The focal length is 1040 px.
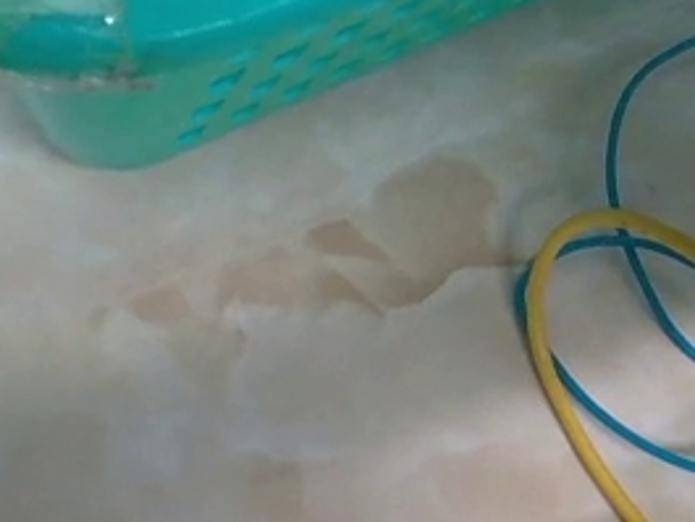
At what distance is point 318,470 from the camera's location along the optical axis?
18.0 cm

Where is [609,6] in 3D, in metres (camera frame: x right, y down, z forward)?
(0.057, -0.055, 0.234)

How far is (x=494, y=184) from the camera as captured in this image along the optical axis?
8.27 inches

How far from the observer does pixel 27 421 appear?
0.564ft

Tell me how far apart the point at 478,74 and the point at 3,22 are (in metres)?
0.150

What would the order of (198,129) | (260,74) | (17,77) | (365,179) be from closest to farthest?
(17,77)
(260,74)
(198,129)
(365,179)

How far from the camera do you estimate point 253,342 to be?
0.611 ft

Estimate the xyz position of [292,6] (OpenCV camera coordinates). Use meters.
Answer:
(-0.005, -0.021, 0.088)

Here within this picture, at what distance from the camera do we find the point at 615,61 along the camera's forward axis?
0.748ft

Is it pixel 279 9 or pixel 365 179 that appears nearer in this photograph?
pixel 279 9

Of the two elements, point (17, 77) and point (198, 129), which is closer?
point (17, 77)

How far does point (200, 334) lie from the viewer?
0.185m

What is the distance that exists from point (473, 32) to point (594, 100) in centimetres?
2.9

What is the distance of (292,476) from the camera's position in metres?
0.178

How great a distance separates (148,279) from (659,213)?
10.5 cm

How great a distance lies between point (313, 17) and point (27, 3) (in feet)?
0.078

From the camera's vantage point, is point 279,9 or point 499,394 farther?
point 499,394

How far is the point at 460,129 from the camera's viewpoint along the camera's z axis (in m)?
0.213

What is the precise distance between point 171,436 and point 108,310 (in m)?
0.025

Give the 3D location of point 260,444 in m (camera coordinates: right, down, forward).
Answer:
(-0.015, 0.032, 0.179)

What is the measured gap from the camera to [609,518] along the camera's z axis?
7.42 inches

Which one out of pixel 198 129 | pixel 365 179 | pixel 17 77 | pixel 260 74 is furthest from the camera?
pixel 365 179
